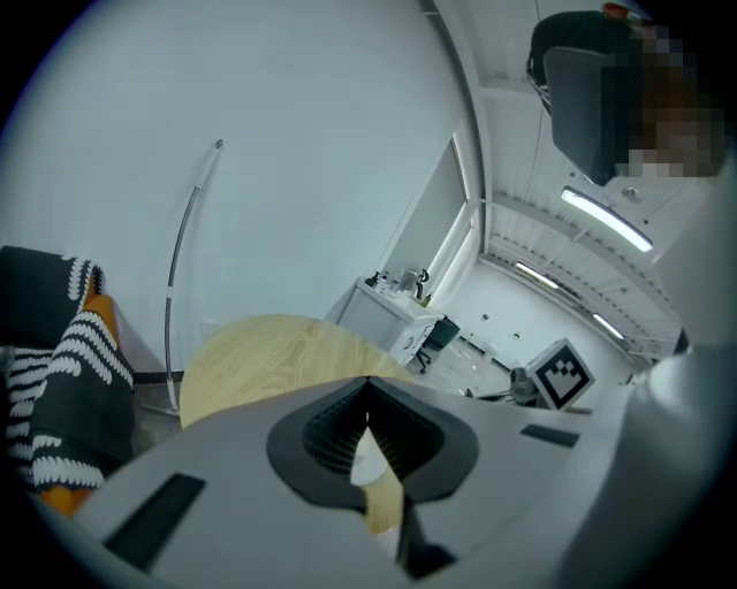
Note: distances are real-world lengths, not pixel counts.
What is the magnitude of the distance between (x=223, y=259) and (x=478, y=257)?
16.914 ft

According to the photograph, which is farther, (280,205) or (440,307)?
(440,307)

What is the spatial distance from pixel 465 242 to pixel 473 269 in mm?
1774

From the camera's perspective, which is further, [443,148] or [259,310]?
[443,148]

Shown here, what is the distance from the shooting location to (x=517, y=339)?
3.754 metres

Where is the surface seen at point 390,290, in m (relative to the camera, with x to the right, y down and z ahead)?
(0.200, -0.030, 1.457)

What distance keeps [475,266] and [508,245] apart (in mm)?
1299

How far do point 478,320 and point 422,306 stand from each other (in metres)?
3.652

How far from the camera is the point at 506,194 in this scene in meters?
1.918

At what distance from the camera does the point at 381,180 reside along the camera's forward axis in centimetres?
89.1

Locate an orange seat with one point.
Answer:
(104,308)

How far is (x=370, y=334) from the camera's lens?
1121mm

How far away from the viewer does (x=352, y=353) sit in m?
0.516

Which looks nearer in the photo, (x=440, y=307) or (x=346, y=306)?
(x=346, y=306)

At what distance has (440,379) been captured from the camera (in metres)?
2.170

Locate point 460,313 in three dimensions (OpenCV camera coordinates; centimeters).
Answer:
(259.0, 54.5, 452.2)

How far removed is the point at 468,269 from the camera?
4.162 meters

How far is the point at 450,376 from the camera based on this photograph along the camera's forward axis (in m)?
2.351
